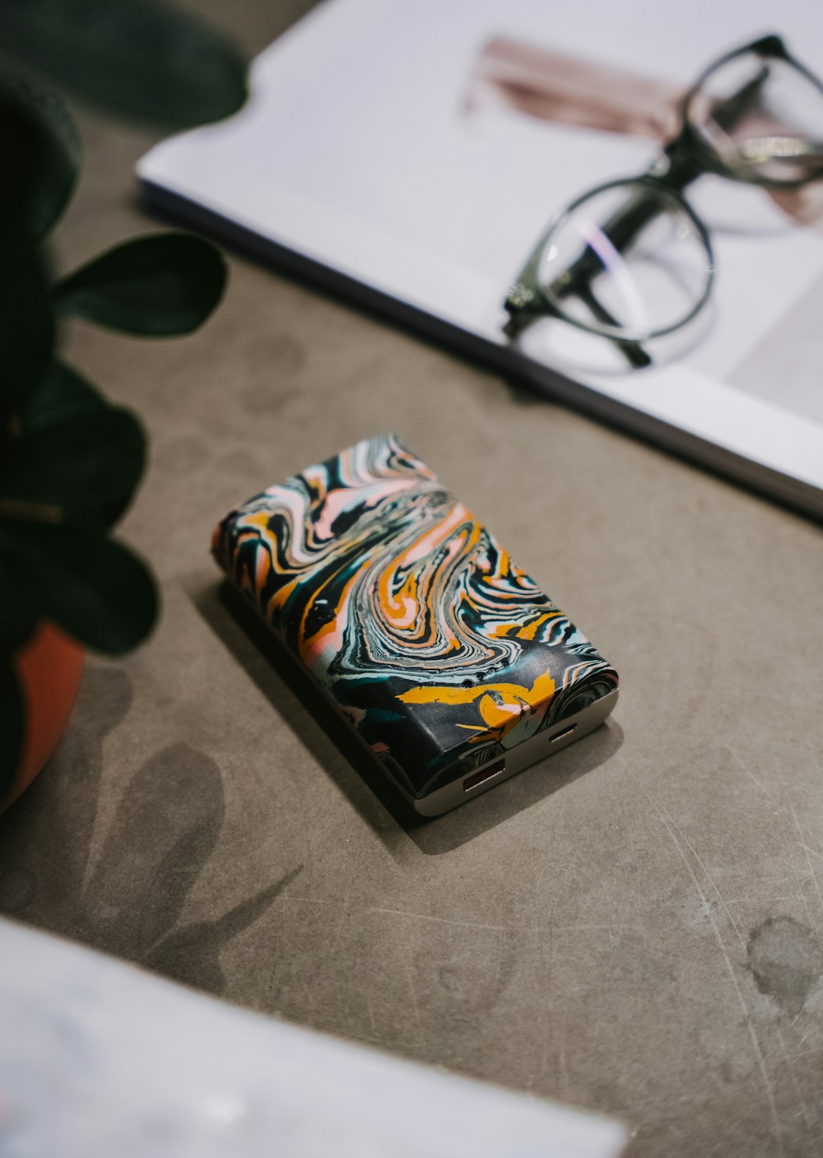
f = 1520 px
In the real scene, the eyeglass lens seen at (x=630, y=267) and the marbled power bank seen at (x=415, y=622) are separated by 15 centimeters, point to point.
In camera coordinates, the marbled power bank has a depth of 35 centimeters.
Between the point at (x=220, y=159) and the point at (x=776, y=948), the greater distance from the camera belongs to the point at (x=220, y=159).
